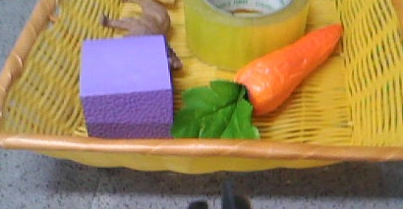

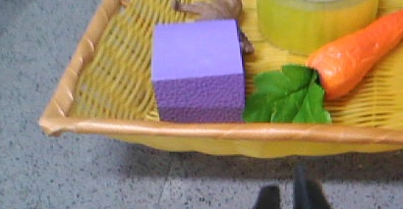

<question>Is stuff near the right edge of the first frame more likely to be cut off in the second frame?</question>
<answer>yes</answer>
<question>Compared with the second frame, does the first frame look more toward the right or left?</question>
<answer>right</answer>
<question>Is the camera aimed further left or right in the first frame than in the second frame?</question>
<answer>right</answer>
